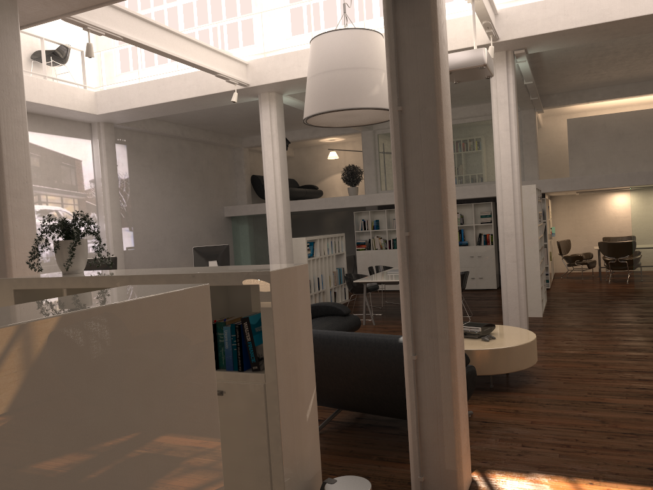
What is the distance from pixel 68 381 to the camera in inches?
81.5

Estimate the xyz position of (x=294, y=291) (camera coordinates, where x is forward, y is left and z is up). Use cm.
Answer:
(376, 21, -31)

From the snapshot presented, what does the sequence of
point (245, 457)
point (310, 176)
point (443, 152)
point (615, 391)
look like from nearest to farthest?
1. point (245, 457)
2. point (443, 152)
3. point (615, 391)
4. point (310, 176)

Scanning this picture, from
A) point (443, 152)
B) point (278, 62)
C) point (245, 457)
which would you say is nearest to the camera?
point (245, 457)

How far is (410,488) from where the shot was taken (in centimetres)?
458

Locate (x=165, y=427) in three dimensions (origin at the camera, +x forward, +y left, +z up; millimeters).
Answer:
(2539, 723, -818)

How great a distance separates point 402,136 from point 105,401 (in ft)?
9.46

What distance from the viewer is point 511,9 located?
9.18 metres

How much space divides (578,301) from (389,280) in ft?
16.1

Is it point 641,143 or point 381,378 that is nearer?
point 381,378

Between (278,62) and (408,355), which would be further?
(278,62)

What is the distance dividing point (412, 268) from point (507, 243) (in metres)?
6.30

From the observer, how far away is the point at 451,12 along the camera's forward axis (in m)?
10.6

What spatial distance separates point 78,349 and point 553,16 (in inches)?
358

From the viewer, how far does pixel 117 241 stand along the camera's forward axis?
552 inches

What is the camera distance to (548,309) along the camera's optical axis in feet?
40.5

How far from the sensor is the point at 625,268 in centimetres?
1573

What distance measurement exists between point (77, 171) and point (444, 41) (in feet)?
37.2

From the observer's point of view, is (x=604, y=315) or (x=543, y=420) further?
(x=604, y=315)

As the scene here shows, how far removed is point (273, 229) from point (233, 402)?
8455mm

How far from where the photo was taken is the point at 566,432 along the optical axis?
5.51 m

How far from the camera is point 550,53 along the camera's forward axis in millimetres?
11479

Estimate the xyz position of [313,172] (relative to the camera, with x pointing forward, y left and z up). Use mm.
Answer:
(22869, 529, 2927)
